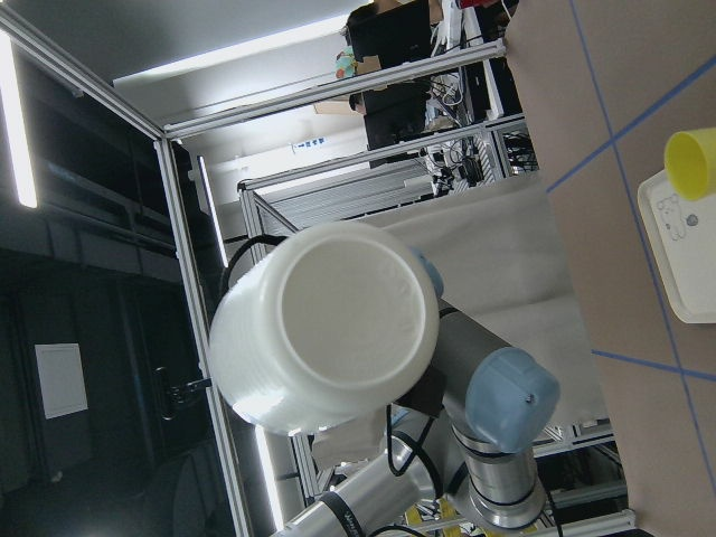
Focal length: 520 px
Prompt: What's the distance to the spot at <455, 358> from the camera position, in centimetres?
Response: 41.5 cm, roughly.

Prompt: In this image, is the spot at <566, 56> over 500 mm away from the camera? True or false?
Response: True

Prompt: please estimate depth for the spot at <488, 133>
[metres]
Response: About 1.911 m from the camera.

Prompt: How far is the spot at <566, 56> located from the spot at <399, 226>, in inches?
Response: roughly 37.3 in

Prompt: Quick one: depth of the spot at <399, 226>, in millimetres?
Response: It's roughly 1855 mm from the lens.

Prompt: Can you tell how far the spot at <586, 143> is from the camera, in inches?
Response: Depth: 38.8 in.

